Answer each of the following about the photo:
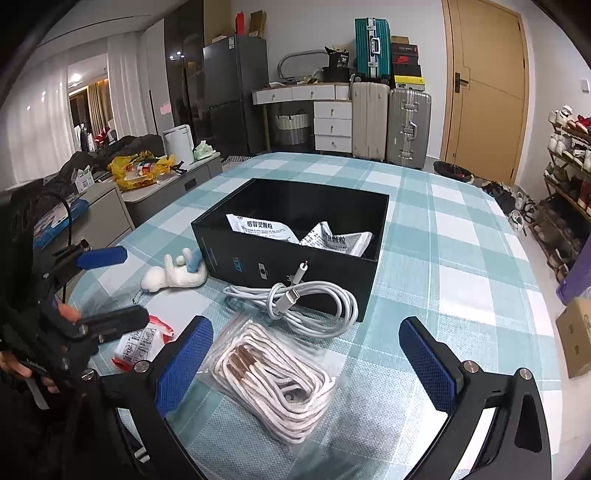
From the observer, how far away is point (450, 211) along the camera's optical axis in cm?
35.2

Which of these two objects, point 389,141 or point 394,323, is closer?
point 394,323

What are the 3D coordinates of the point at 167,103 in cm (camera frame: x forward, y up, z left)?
(210.2, 205.8, 187.5)

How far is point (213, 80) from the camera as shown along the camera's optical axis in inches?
67.65

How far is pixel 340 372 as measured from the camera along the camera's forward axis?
0.160 m

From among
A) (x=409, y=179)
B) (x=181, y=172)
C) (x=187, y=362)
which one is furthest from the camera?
(x=181, y=172)

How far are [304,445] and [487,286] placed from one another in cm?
26.2

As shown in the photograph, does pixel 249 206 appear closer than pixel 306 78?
Yes

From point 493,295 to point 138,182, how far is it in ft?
4.069

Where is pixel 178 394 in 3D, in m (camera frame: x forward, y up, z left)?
(0.064, -0.053, 0.048)

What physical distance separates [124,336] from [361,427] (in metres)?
0.217

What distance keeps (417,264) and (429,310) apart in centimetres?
6.9

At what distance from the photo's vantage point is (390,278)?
236mm

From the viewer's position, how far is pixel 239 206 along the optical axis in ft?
0.858

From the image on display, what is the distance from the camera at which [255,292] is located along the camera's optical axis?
0.607 ft

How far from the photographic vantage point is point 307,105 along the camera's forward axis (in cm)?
194.4

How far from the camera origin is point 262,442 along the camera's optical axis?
0.117 metres
